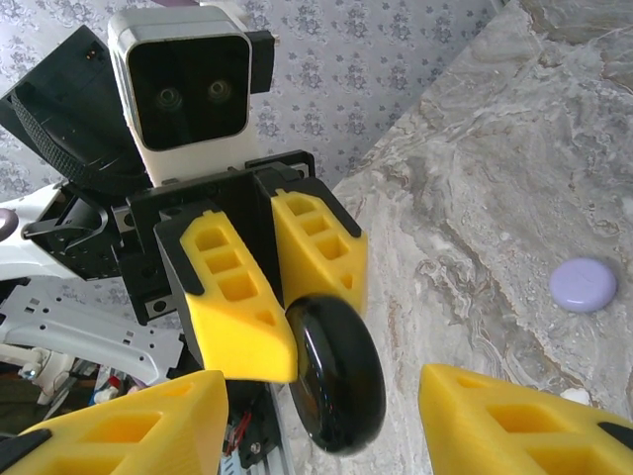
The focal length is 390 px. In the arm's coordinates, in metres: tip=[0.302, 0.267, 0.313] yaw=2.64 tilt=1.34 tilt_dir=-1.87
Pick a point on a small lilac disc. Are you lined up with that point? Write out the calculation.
Small lilac disc: pixel (584, 284)
Where the gripper would land if it went straight down: (346, 397)
Error right in the picture ≈ 0.066 m
Error up in the picture ≈ 0.166 m
Picture right, in the arm's axes = (cos(yaw), sin(yaw)) = (cos(2.64), sin(2.64)) = (-0.877, 0.481)
Picture up, in the arm's axes = (-sin(yaw), cos(yaw)) = (-0.481, -0.877)
Move = error right × picture right + error up × picture up = 0.066 × (-0.877, 0.481) + 0.166 × (-0.481, -0.877) = (-0.138, -0.114) m
Target = tip + move = (0.302, 0.267) + (-0.138, -0.114) = (0.164, 0.153) m
Distance to move = √((-0.138)² + (-0.114)²) = 0.179 m
Lined up (within 0.02 m)? 0.179 ≥ 0.02, so no
